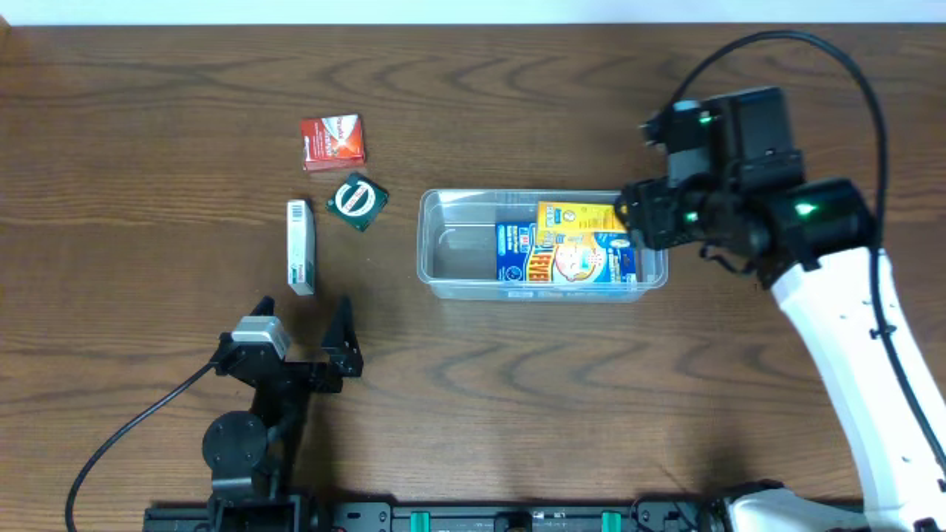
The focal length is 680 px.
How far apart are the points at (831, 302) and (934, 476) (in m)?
0.12
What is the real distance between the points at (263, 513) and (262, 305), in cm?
22.4
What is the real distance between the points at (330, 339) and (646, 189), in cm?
34.7
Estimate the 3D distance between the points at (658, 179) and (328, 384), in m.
0.39
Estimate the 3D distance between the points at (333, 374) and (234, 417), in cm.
13.7
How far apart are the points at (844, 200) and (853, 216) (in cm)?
1.3
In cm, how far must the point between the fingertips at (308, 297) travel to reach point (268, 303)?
4.8
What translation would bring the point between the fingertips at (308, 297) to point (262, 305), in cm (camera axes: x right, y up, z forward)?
-4.9, -0.8, -0.7
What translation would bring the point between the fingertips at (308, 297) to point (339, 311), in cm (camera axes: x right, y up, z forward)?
4.2, -1.3, -3.4
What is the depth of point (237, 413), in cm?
60.3
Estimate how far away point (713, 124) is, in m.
0.54
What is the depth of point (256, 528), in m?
0.63
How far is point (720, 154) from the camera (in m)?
0.54
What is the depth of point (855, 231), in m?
0.46
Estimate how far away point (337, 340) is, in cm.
69.1
